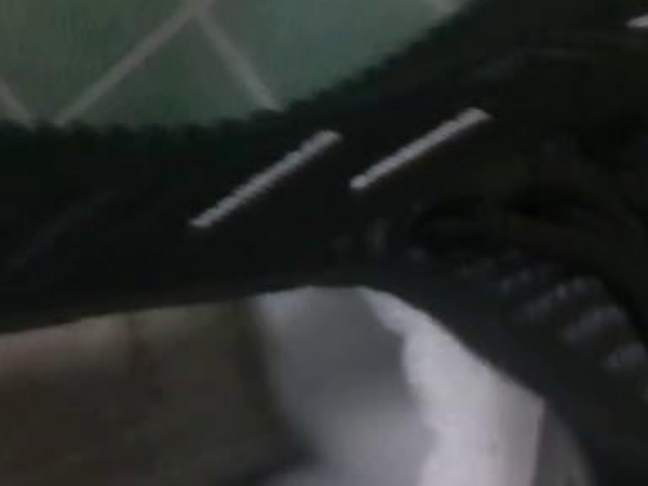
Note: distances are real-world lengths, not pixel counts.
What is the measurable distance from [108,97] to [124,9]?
0.018 m

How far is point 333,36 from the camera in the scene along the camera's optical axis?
0.716ft

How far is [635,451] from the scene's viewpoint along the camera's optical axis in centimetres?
10.4

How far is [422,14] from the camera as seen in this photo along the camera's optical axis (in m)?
0.222

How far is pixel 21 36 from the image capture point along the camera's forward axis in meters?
0.202

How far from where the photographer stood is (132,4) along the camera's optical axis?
20.6cm

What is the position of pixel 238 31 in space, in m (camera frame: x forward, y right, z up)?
(0.212, -0.018, 0.044)

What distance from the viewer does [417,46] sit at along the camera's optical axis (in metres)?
0.221

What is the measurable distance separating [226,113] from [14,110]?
4.4 centimetres

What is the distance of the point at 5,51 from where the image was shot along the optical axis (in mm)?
201

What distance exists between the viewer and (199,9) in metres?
0.209

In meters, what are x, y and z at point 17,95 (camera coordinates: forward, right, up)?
(0.204, -0.062, 0.030)

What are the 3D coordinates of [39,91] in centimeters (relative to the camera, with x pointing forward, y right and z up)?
(20.6, -5.8, 3.1)

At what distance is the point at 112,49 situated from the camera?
207 millimetres
